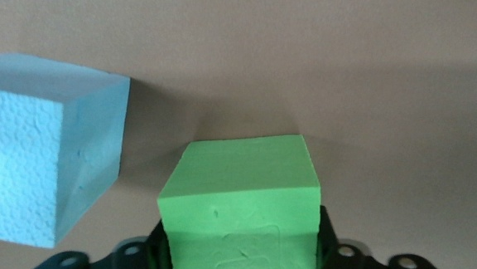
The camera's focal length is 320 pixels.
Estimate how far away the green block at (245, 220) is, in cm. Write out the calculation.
Physical span: about 6.0 cm
Opposite edges: (162, 220), (319, 220)
Span in the image = 319 - 162 = 157 px
Depth = focal length * physical span / span in the image = 320 * 6.0 / 157 = 12.2 cm
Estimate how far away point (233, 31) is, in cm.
16.2
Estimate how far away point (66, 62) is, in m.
0.164
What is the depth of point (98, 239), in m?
0.188
